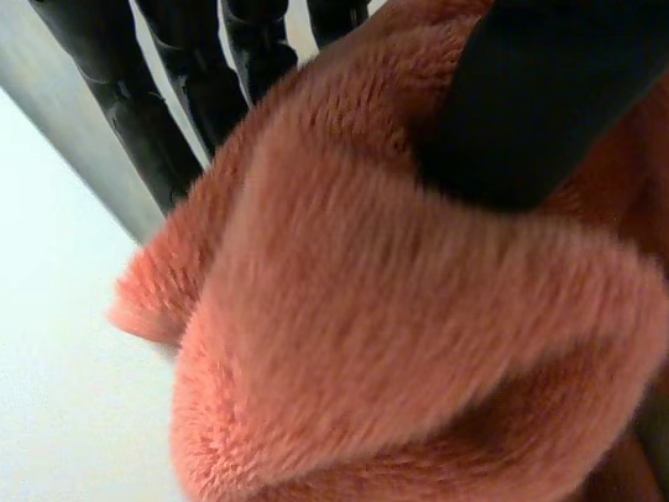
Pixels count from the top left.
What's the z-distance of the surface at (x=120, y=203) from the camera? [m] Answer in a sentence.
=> The surface at (x=120, y=203) appears at a camera distance of 0.502 metres.
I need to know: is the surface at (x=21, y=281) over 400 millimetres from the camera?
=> yes
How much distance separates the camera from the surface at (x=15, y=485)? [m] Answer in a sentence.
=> The surface at (x=15, y=485) is at a depth of 0.482 metres.
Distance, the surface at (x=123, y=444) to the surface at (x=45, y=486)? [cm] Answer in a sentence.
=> The surface at (x=45, y=486) lies at a distance from the surface at (x=123, y=444) of about 8.2 centimetres.
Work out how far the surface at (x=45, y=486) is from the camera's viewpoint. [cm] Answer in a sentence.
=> Measured from the camera, the surface at (x=45, y=486) is 48.7 centimetres away.
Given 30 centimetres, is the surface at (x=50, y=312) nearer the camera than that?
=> no
